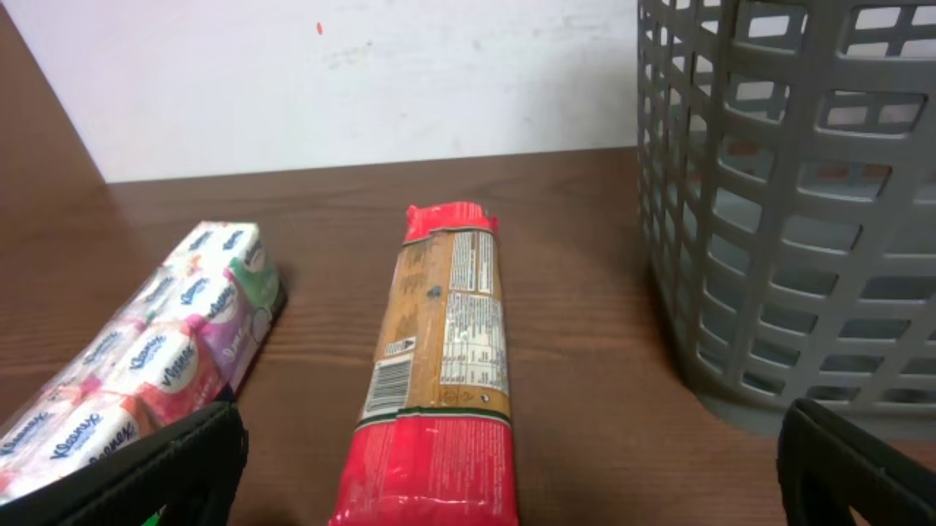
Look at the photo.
Operator: Edge to edge, how wide is the white printed label at <476, 345>? Report lengths in m. Reply in plain English.
Robot: I'd say 0.039 metres.
Operator: Between the long packet at <427, 475> and the white printed label at <476, 345>, which is nearer the lens? Reply in plain English.
Robot: Looks like the long packet.
